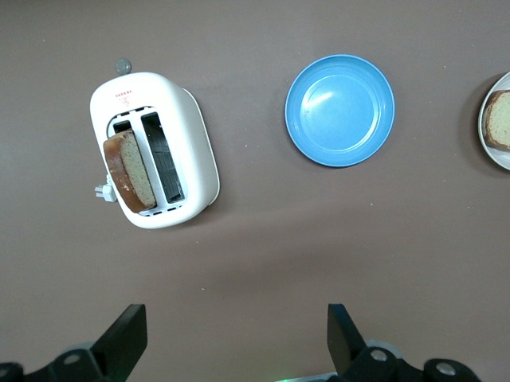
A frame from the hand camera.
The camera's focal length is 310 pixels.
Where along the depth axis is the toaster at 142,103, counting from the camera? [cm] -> 42.3
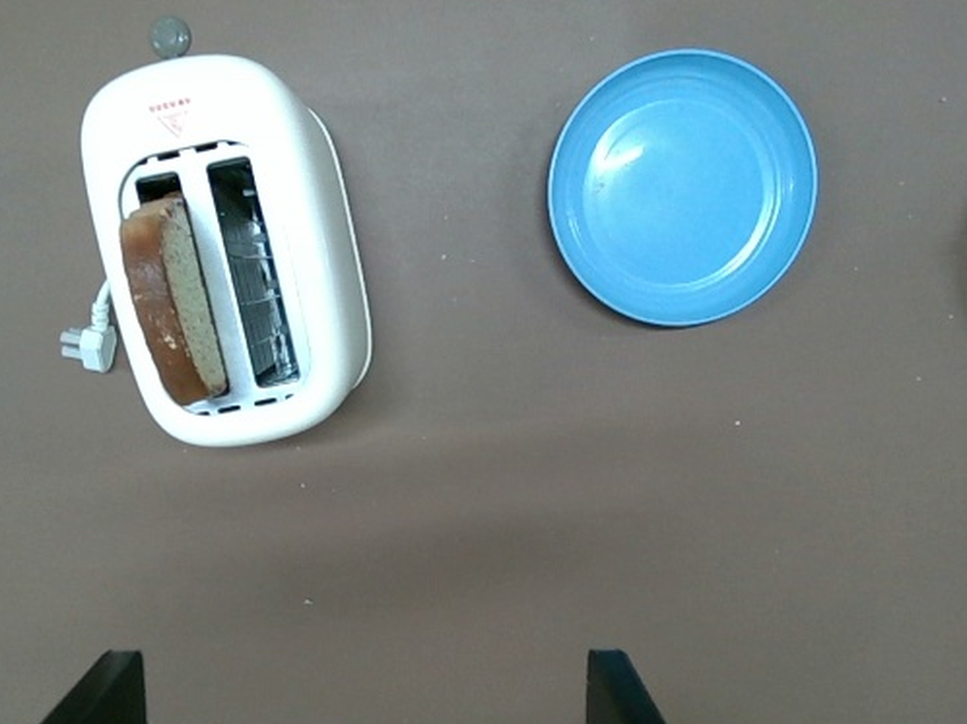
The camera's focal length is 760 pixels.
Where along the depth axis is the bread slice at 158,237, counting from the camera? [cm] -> 36.5
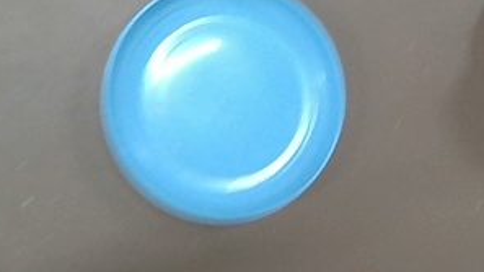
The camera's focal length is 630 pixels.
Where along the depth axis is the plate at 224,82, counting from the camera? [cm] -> 53.5
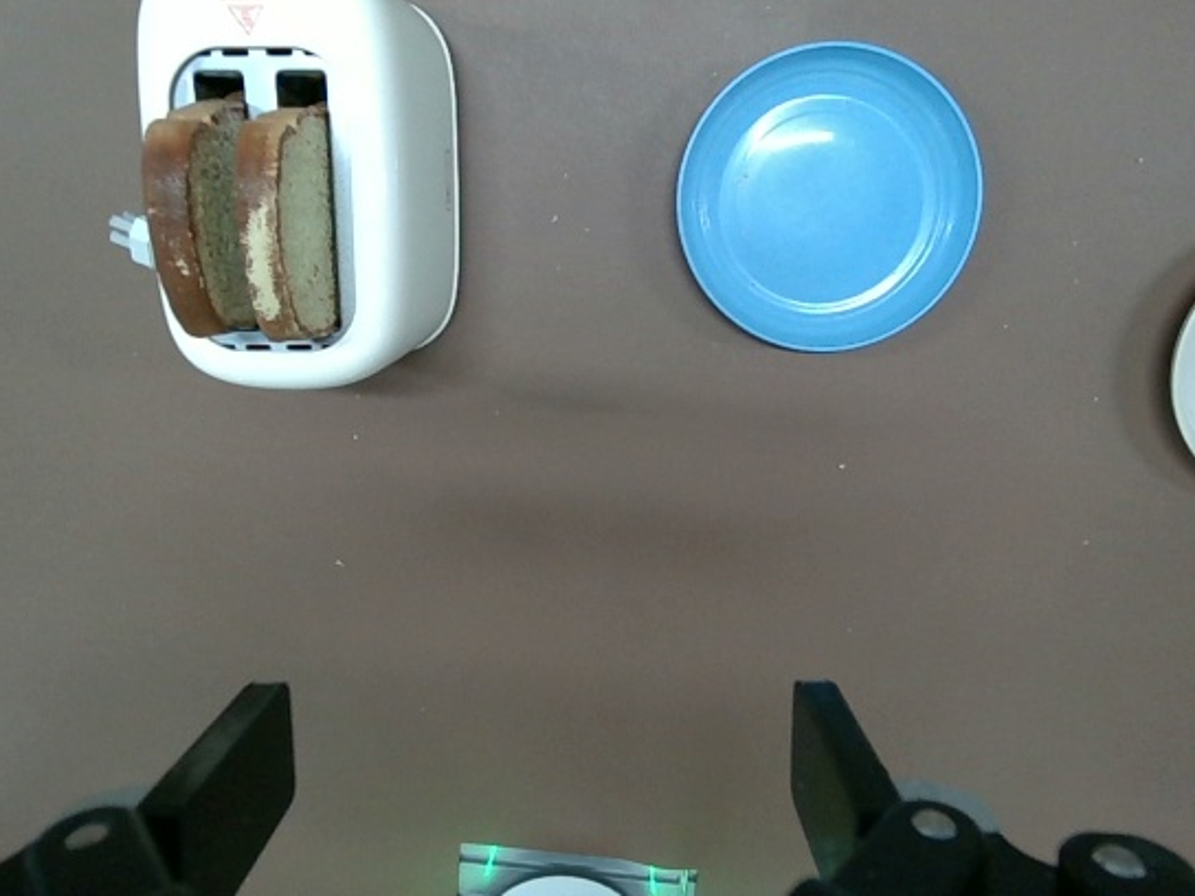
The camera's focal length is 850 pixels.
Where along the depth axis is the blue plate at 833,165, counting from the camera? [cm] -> 56.3
